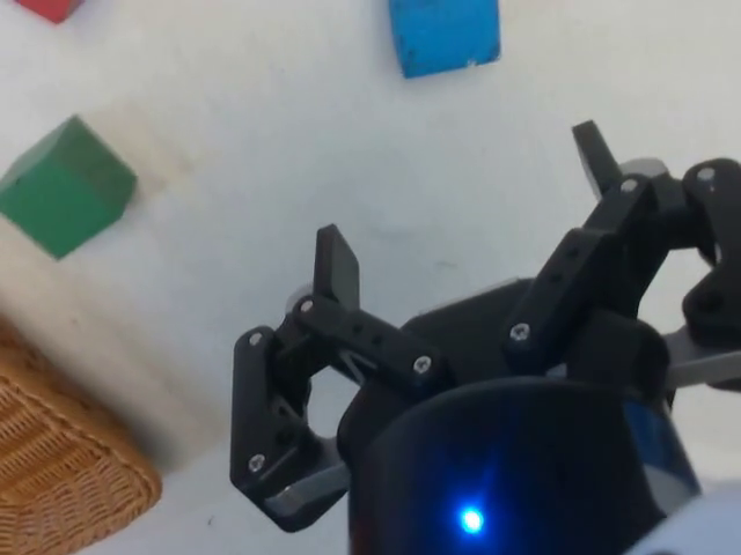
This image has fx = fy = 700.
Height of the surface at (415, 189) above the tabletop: 0.0 centimetres
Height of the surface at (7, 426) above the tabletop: 1.6 centimetres
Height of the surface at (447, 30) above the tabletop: 5.4 centimetres
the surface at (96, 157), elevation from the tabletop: 1.8 centimetres
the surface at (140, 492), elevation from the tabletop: 5.3 centimetres
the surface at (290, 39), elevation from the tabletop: 0.0 centimetres
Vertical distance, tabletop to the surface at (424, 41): 5.3 centimetres
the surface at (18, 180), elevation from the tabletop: 4.8 centimetres
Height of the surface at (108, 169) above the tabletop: 1.9 centimetres
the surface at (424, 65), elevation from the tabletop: 5.2 centimetres
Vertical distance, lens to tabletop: 39.5 centimetres
